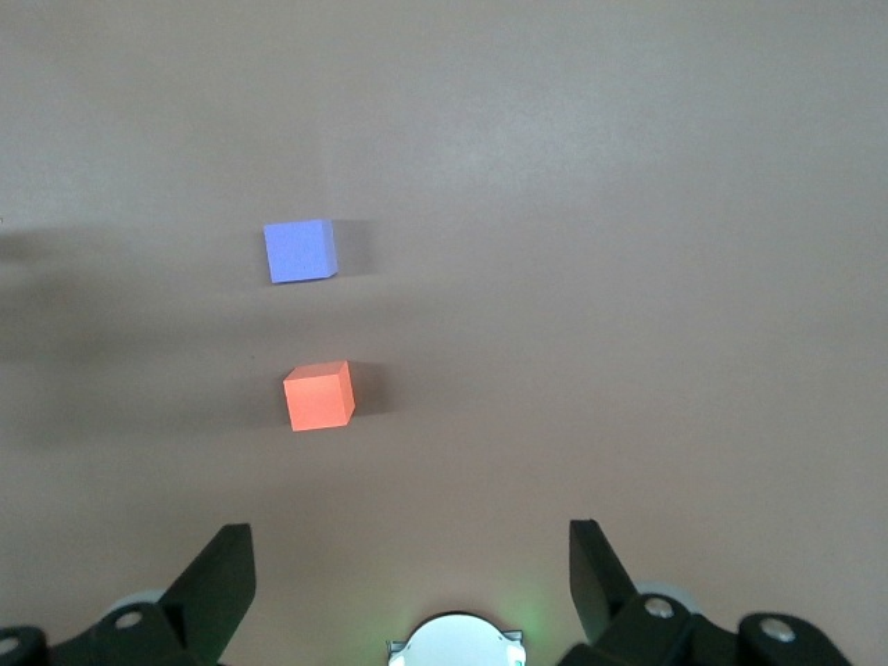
After mirroring the image left-to-right, which would appear higher, the orange block at (319, 394) or the blue block at (300, 249)?
The blue block.
Suppose the image is rotated 180 degrees. Which of the blue block at (300, 249) or the orange block at (319, 394) would end up nearer the top edge?
The orange block.
